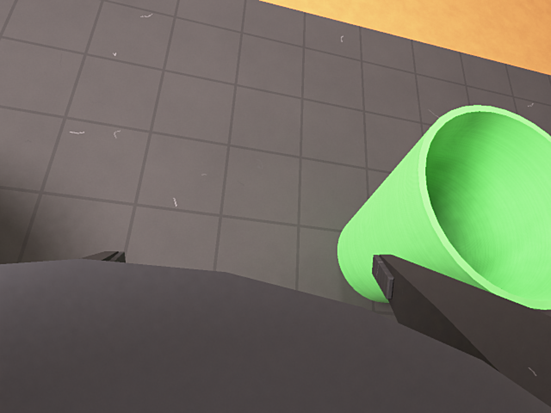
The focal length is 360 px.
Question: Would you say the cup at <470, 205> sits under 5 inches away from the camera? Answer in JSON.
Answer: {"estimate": false}

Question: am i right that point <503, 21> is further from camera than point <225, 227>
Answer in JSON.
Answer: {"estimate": true}

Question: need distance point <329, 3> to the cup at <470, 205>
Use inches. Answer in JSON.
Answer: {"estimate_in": 53.8}

